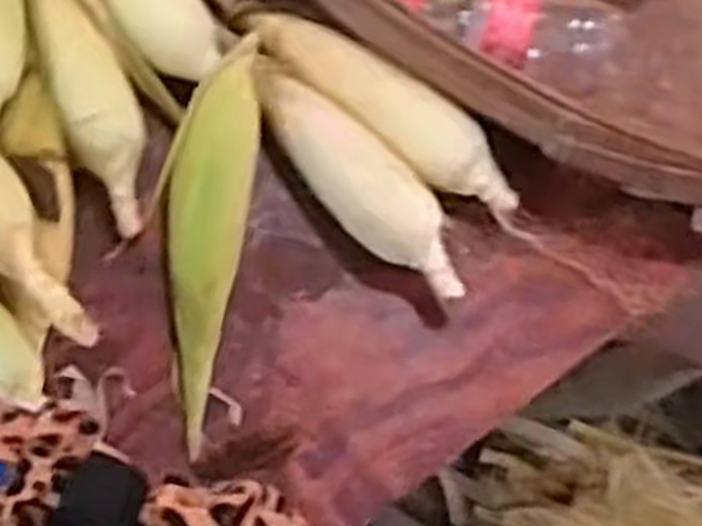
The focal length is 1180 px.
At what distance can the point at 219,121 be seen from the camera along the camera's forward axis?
0.782 metres

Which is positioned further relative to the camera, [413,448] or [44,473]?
[413,448]

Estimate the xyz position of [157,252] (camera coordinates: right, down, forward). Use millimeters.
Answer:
(-129, -7, 784)

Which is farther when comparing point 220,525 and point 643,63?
point 643,63

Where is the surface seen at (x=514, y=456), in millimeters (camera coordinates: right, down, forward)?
(172, 205, 1292)

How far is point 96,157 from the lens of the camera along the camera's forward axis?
2.519 feet

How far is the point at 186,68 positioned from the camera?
2.662ft

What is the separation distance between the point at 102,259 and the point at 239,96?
14.3 centimetres

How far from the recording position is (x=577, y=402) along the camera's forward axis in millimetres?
1302

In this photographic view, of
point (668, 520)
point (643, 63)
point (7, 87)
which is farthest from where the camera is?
point (668, 520)

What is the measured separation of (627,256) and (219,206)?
0.960ft

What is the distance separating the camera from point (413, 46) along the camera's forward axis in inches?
31.66

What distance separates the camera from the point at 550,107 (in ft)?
2.589

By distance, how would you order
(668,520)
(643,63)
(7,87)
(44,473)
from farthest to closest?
(668,520) > (643,63) > (7,87) > (44,473)

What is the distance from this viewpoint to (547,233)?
2.783 ft

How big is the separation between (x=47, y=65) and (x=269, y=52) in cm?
15.5

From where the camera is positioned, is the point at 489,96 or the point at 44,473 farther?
the point at 489,96

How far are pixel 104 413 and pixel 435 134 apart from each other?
29.0 centimetres

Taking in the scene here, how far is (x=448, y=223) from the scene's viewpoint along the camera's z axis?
0.846 metres

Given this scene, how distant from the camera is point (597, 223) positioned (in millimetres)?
851

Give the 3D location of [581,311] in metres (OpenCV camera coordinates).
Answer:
(0.159, 0.033, 0.840)

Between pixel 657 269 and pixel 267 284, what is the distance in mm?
277

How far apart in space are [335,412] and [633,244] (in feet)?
0.808
